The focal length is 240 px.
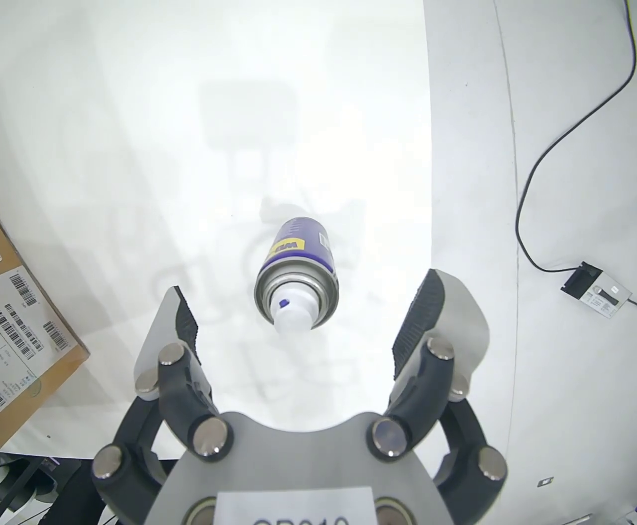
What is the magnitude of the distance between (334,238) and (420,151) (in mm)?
93

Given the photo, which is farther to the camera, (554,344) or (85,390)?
(554,344)

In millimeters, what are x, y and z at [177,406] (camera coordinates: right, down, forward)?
(-34, 38, 63)

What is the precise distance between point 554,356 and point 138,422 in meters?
1.46

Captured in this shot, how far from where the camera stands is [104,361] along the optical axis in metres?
0.27

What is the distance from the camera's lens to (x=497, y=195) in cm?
69.4

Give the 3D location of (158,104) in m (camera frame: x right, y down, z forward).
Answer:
(-0.106, -0.112, 0.163)

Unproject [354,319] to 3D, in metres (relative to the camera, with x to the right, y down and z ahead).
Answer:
(0.044, 0.057, 0.239)

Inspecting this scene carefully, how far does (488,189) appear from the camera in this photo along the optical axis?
68.9cm

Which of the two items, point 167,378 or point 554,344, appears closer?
point 167,378

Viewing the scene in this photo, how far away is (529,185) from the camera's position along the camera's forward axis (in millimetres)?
682

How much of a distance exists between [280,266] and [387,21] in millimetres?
173

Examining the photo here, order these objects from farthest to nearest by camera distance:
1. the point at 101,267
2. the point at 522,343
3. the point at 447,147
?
the point at 522,343
the point at 447,147
the point at 101,267

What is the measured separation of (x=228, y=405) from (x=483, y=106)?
88.5 cm

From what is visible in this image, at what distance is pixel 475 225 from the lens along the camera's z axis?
732mm

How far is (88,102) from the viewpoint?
0.527ft

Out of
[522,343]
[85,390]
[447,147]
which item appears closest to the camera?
[85,390]

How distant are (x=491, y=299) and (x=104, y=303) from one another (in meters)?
1.05

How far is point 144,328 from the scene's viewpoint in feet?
0.83

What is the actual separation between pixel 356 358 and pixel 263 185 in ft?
0.66

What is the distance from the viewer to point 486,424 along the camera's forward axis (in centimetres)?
114.2

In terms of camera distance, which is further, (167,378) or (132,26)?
(132,26)

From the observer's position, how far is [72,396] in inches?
12.04
